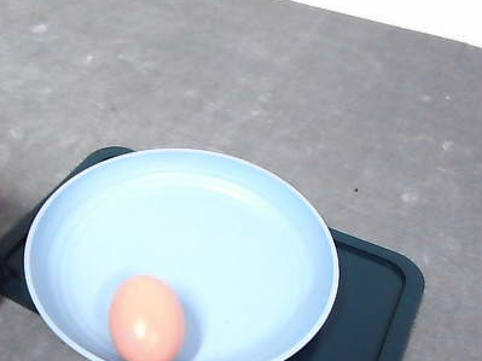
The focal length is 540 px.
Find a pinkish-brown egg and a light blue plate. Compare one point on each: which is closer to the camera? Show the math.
Pinkish-brown egg: at (146, 319), depth ≈ 29.7 cm
Light blue plate: at (203, 220), depth ≈ 39.8 cm
Depths: 29.7 < 39.8
Closer to the camera: pinkish-brown egg
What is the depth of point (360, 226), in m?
0.41
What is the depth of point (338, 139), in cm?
48.4
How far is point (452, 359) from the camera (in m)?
0.34
